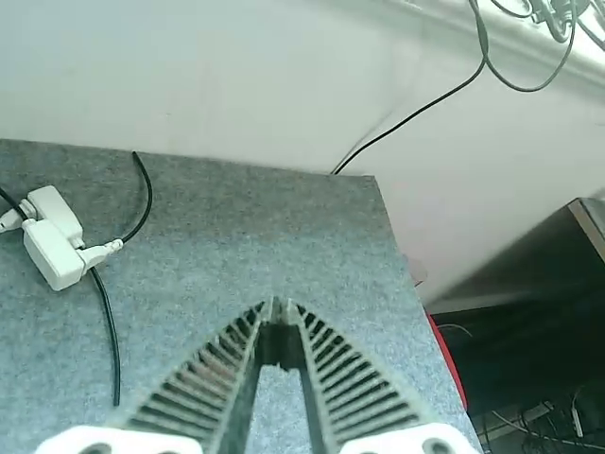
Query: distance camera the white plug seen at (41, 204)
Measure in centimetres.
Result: 33.8
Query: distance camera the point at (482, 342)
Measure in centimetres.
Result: 130.9
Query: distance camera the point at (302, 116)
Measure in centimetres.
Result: 46.8
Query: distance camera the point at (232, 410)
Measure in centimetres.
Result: 8.7
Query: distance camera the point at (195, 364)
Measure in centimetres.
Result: 9.8
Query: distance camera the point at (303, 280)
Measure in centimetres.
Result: 45.3
